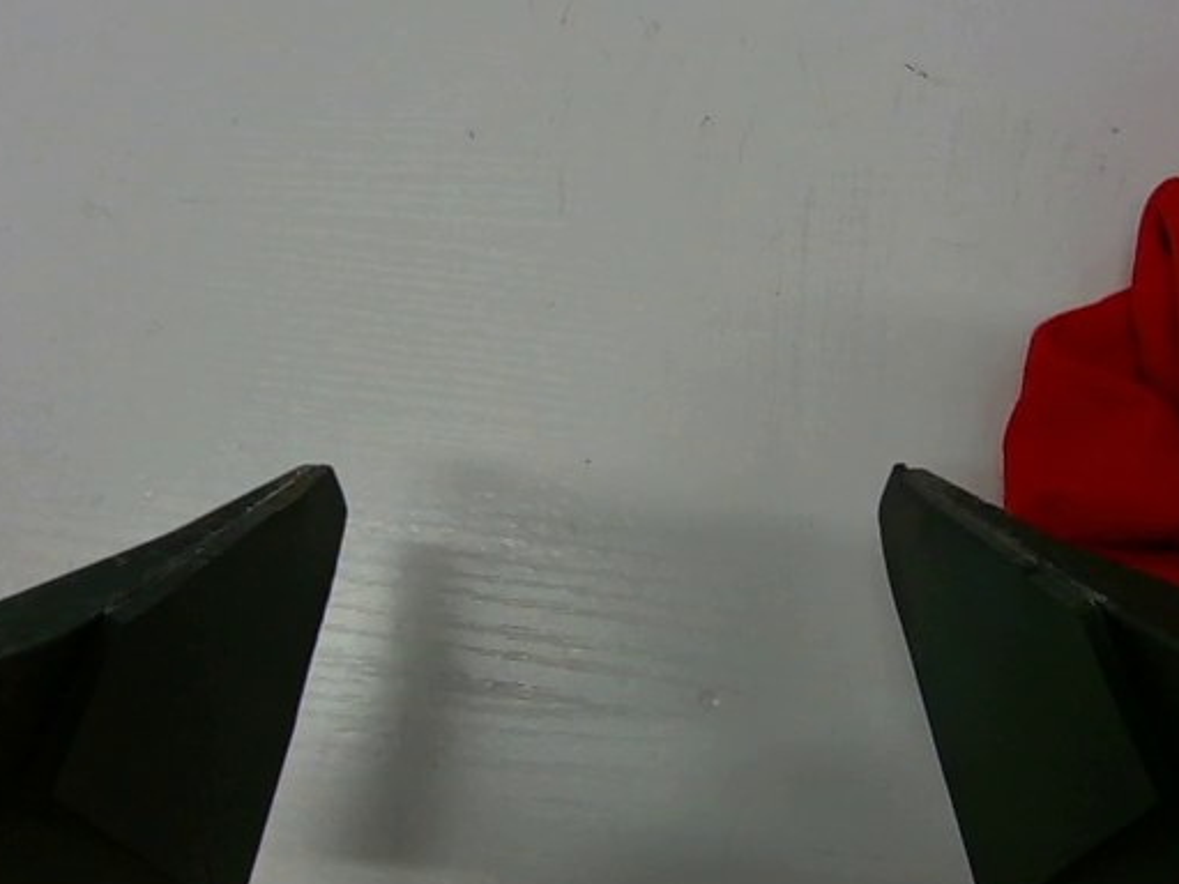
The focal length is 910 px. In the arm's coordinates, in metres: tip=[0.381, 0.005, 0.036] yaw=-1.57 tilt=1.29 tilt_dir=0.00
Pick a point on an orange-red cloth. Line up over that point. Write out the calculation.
Orange-red cloth: at (1175, 440)
Going straight down, the gripper lands at: (607, 537)
Offset right in the picture ≈ 0.101 m
Offset up in the picture ≈ 0.010 m
Picture right, in the arm's axes = (cos(yaw), sin(yaw)) = (cos(-1.57), sin(-1.57)) = (0.001, -1.000)
Picture up, in the arm's axes = (-sin(yaw), cos(yaw)) = (1.000, 0.001)
Move = offset right · picture right + offset up · picture up = 0.101 · (0.001, -1.000) + 0.010 · (1.000, 0.001) = (0.010, -0.101) m
Goal = tip + move = (0.381, 0.005) + (0.010, -0.101) = (0.391, -0.096) m
Length of the move = √(0.010² + (-0.101)²) = 0.101 m
Lined up before the move (within 0.02 m)? 0.101 ≥ 0.02, so no
